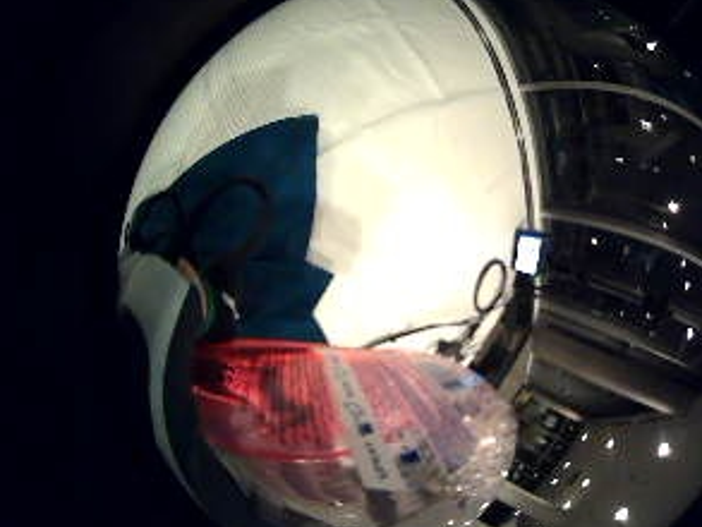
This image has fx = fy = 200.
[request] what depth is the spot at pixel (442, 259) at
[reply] 30.3 cm.
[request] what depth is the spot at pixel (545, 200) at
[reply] 40.0 cm.
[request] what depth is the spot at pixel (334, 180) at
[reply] 22.3 cm.
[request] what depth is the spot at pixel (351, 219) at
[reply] 24.1 cm.
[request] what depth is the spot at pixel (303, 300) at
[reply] 23.5 cm.
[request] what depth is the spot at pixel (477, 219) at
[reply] 30.7 cm.
